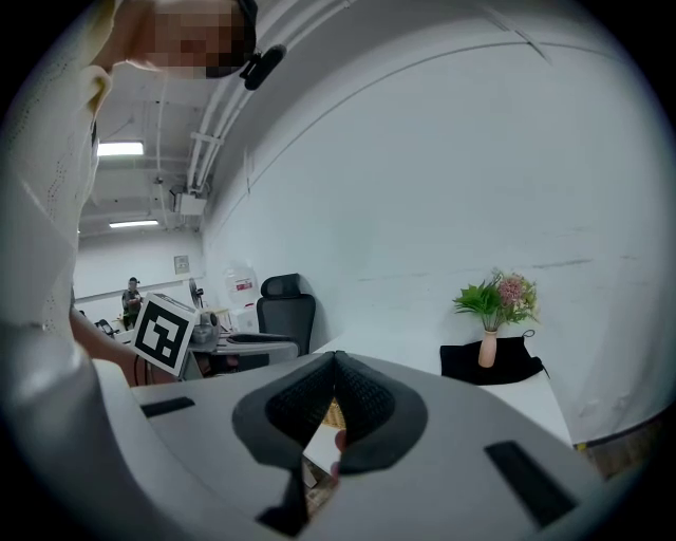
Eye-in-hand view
<question>In terms of distance from the camera, does the spot at <385, 296> exceed the spot at <267, 244>?</question>
<answer>no</answer>
<question>Along the viewing direction, how far away is the spot at <266, 220>? Answer in meters. A rough figure will do. Just the number.</question>
<answer>1.29</answer>
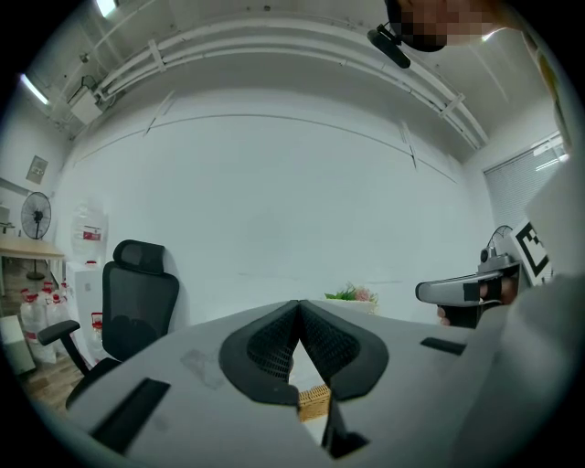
<question>Along the viewing direction, how far away is the spot at <364, 173>? Answer in meters. A rough figure will do. Just the number.</question>
<answer>0.84</answer>
